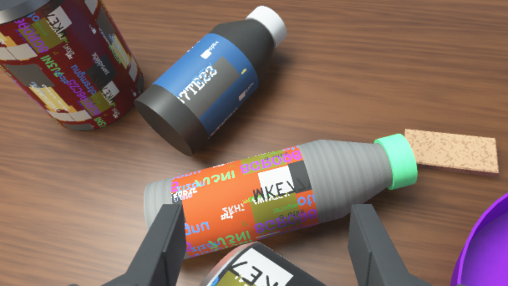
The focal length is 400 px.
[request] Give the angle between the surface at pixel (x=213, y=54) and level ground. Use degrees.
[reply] 9 degrees
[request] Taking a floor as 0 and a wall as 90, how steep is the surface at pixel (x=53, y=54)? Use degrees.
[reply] 90 degrees
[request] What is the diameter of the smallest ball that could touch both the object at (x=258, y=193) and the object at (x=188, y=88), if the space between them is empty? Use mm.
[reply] 18 millimetres
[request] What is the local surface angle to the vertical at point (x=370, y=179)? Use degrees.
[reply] 43 degrees
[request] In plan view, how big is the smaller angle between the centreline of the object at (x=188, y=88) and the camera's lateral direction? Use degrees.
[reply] 50 degrees
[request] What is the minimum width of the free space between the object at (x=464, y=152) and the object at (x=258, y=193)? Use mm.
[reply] 6 millimetres
